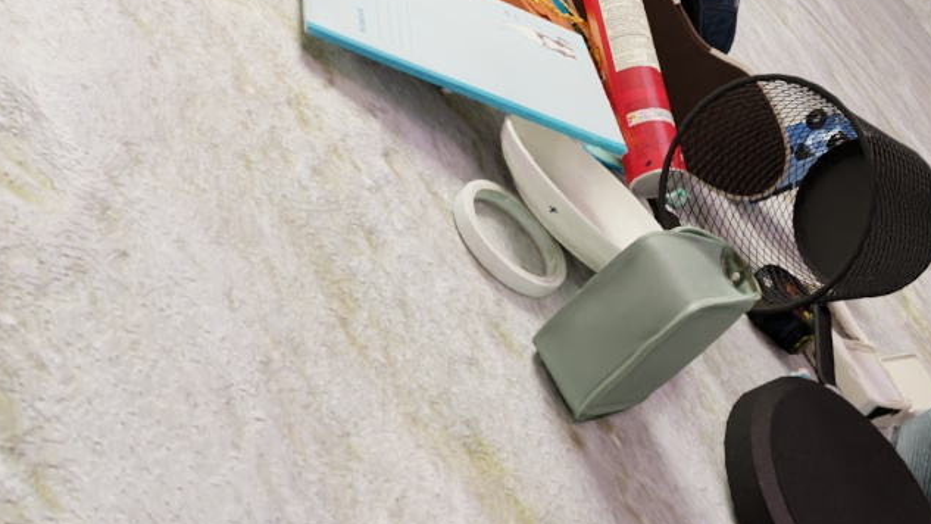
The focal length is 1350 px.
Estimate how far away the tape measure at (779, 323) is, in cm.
117.9
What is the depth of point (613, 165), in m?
1.163
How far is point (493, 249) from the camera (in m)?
0.910
